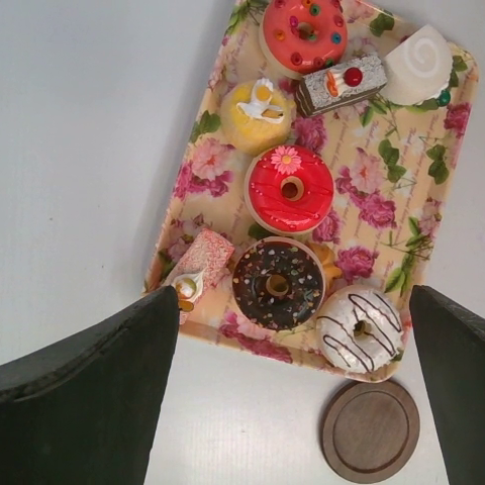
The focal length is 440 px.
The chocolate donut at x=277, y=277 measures 66 mm across.
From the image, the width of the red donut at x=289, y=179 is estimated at 65 mm.
